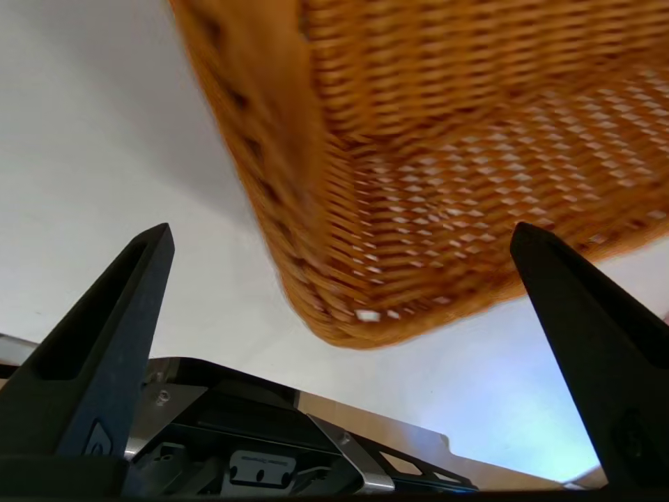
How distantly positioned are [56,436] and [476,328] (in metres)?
0.324

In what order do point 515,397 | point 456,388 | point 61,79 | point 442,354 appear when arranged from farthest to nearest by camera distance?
point 515,397, point 456,388, point 442,354, point 61,79

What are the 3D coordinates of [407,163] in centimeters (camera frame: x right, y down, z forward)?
(3.3, -4.0, 20.6)

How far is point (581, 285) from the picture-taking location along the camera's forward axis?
95 millimetres

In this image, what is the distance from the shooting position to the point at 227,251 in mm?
224

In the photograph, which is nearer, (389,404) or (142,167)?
(142,167)

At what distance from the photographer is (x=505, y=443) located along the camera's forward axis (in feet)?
1.753

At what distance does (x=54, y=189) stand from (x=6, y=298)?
6.4 centimetres

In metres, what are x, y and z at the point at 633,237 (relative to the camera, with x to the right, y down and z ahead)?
(0.119, -0.005, 0.183)

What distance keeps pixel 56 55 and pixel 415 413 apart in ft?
1.233

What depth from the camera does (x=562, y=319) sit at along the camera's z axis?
0.101 m

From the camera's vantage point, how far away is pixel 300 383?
1.041ft

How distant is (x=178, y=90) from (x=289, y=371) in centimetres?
20.0

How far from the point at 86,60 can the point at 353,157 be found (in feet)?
0.357

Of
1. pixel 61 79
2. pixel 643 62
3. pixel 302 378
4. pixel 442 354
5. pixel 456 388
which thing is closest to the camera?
pixel 61 79

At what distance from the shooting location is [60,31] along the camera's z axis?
0.144 meters

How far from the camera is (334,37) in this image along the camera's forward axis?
0.172 m

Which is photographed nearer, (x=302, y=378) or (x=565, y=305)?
(x=565, y=305)

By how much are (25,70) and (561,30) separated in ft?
0.699

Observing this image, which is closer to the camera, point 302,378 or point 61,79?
point 61,79

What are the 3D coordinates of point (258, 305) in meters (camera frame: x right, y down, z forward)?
(-0.044, 0.031, 0.256)

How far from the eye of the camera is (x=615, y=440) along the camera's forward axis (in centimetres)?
8.4

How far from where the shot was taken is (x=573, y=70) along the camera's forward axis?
0.215 m
